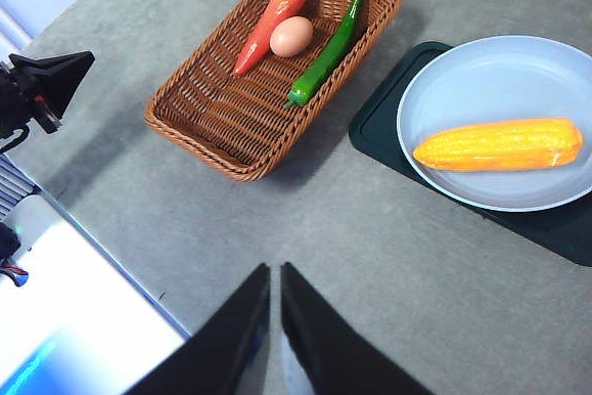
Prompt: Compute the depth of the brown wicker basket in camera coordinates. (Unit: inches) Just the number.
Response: 21.9

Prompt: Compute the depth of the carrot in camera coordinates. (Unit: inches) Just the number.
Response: 22.3

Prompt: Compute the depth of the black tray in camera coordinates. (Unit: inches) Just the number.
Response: 19.8

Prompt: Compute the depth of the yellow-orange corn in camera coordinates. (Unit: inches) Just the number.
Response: 15.9

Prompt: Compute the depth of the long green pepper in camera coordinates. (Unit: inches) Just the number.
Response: 20.6

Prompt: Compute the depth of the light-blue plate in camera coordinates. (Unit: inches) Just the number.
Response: 19.1

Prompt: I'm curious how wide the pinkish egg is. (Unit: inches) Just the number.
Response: 2.0

